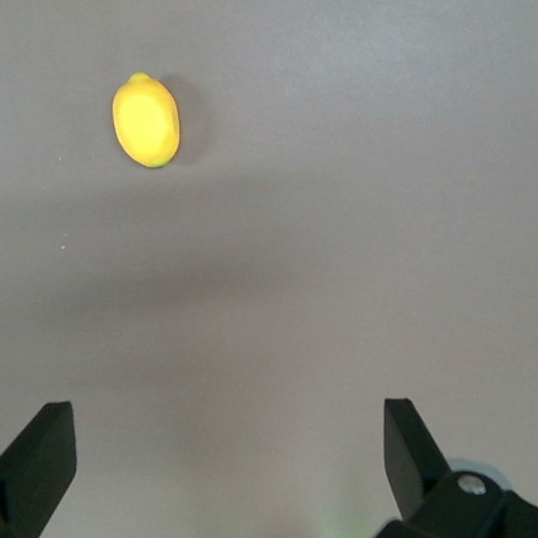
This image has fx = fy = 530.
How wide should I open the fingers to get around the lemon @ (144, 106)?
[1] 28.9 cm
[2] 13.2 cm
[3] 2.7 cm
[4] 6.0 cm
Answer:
[4]
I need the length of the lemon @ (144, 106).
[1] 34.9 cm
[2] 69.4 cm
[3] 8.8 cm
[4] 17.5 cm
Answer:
[3]
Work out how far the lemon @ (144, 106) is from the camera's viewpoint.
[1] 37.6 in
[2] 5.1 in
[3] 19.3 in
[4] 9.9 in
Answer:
[3]
